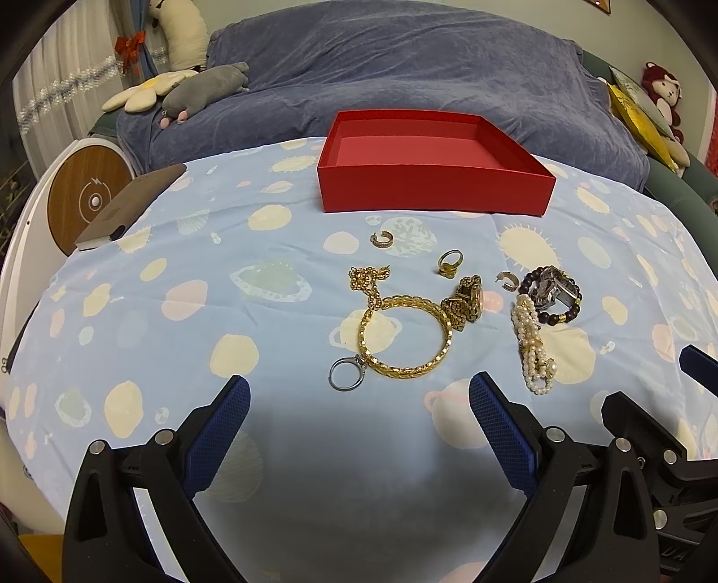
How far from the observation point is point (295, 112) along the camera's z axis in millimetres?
713

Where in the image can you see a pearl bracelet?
[534, 354]

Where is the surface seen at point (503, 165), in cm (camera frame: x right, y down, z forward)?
(20.1, -19.1, 32.1)

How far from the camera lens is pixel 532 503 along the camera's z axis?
0.042 meters

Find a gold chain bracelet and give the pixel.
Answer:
(404, 363)

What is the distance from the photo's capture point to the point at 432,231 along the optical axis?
0.236 m

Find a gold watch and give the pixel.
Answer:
(466, 301)

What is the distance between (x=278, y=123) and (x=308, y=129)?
106 millimetres

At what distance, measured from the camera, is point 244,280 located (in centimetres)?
20.8

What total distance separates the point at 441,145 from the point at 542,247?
245 millimetres

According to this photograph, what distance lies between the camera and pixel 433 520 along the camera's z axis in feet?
0.336

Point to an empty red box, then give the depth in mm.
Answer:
(435, 198), 244 mm

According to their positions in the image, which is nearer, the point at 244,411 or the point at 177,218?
the point at 244,411

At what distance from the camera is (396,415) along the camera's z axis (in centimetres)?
14.1

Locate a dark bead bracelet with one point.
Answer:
(567,314)

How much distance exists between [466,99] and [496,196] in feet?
2.339

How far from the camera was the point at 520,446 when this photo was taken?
6.5 centimetres

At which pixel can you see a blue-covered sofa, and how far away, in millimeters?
(404, 76), 841 millimeters

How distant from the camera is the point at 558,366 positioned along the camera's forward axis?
0.488 ft

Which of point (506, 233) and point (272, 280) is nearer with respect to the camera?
point (272, 280)

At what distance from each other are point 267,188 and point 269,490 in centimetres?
30.8

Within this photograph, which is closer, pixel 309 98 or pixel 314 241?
pixel 314 241

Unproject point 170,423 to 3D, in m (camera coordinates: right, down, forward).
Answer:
(-0.122, 0.078, 0.135)
